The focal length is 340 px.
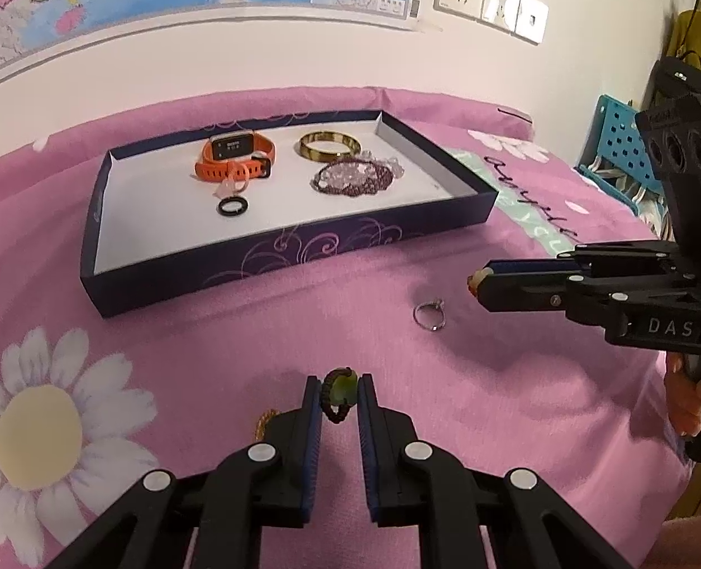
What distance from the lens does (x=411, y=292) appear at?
0.20m

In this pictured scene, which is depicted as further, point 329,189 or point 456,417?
point 329,189

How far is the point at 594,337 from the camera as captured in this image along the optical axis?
19.8 centimetres

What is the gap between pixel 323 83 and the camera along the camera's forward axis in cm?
38.7

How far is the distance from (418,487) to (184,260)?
151 mm

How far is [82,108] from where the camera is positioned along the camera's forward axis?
0.858ft

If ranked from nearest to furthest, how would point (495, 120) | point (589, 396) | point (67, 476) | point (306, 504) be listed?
point (306, 504), point (67, 476), point (589, 396), point (495, 120)

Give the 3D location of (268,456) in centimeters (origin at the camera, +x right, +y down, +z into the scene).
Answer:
(-2.0, 4.2, 7.5)

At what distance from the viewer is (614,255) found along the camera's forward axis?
14.9cm

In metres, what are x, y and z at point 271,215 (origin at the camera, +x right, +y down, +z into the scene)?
(-0.057, -0.050, 0.239)

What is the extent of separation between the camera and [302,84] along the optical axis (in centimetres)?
37.7

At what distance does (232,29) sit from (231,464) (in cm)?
41.2

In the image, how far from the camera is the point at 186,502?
0.06 meters

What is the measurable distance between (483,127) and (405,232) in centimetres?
40.5

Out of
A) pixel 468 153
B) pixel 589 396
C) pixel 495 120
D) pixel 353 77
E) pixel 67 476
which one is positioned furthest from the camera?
pixel 495 120

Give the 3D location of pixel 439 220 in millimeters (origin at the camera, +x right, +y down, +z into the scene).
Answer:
(65, -47, 243)

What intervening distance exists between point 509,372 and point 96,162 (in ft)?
1.27

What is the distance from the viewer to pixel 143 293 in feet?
0.53

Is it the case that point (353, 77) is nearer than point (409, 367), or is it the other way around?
point (409, 367)

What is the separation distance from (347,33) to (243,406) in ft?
1.41

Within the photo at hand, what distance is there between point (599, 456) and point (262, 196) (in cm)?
28.9

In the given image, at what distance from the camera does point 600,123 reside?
25.63 inches

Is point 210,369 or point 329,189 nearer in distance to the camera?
point 210,369
